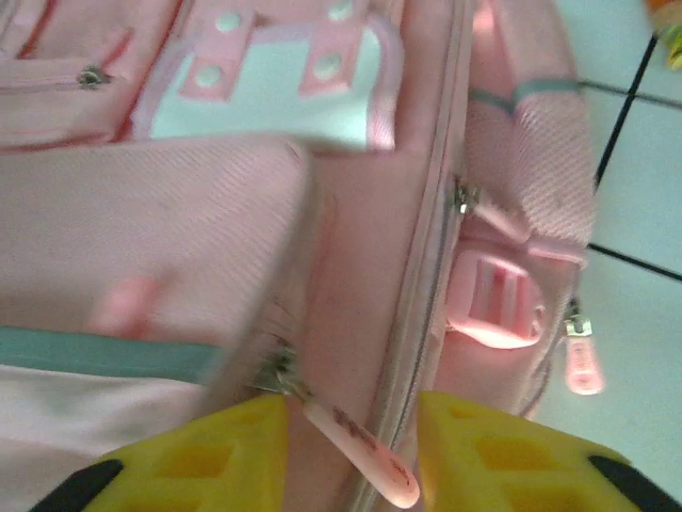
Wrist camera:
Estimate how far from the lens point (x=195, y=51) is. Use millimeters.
202 mm
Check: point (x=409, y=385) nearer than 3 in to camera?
No
